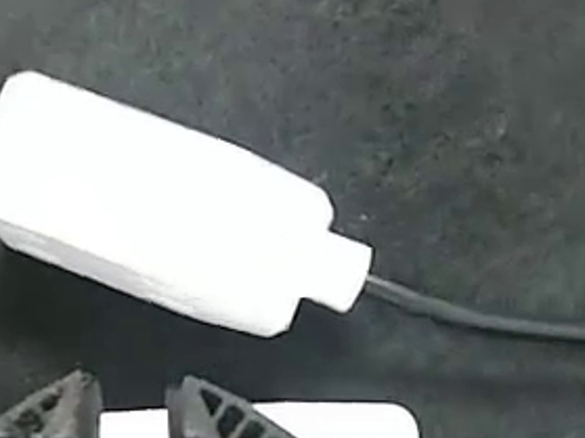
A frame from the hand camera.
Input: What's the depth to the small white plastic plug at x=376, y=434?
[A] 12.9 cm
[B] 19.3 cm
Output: [A] 12.9 cm
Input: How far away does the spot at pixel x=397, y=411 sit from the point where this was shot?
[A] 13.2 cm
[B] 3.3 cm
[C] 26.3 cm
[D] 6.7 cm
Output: [A] 13.2 cm
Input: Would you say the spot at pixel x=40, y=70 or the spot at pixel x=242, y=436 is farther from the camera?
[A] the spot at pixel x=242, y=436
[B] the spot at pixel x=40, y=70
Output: [B] the spot at pixel x=40, y=70
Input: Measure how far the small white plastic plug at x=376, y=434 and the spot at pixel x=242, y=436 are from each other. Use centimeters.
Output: 2.2 cm
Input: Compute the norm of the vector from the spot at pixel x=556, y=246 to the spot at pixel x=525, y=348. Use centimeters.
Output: 1.7 cm
